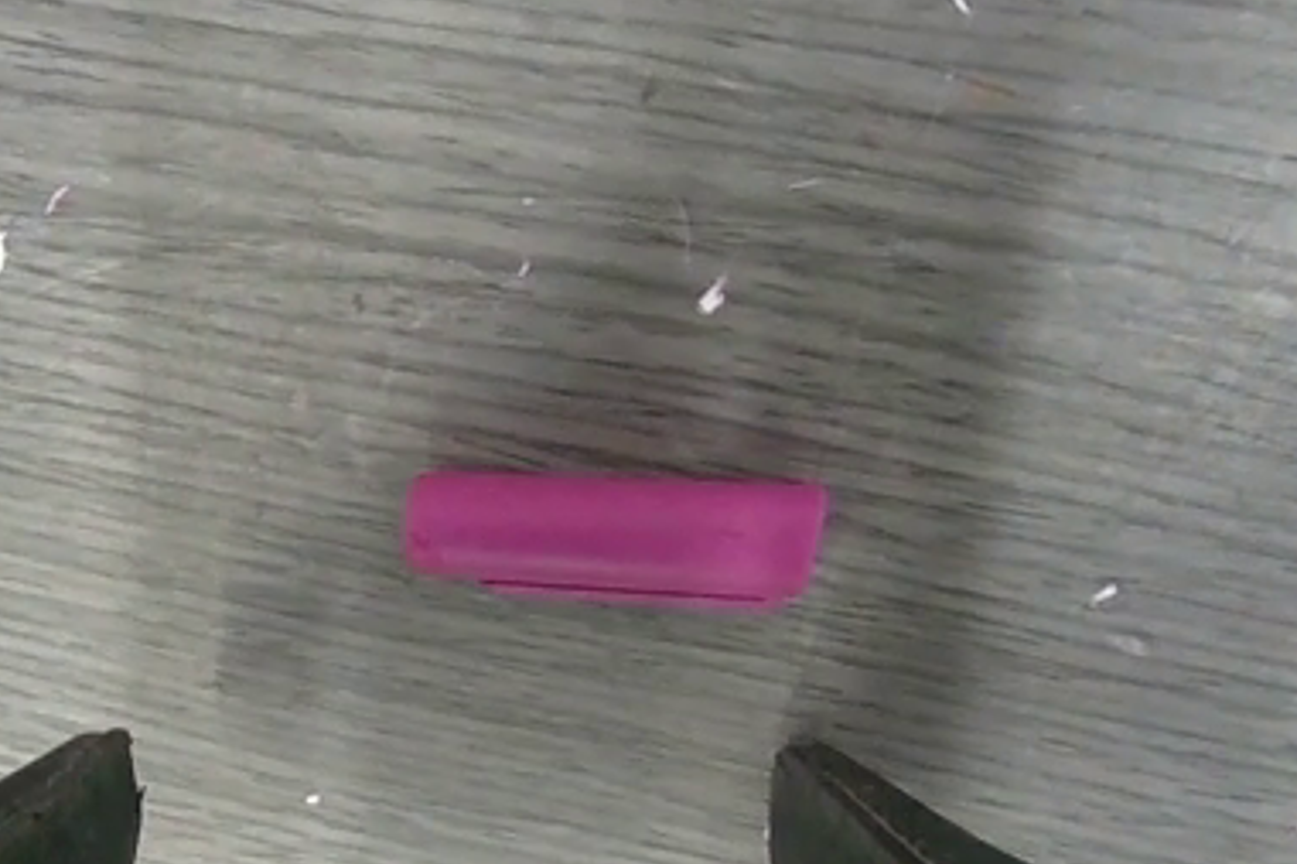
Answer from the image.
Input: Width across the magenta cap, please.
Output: 1.3cm.
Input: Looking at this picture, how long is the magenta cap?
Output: 4.2cm.
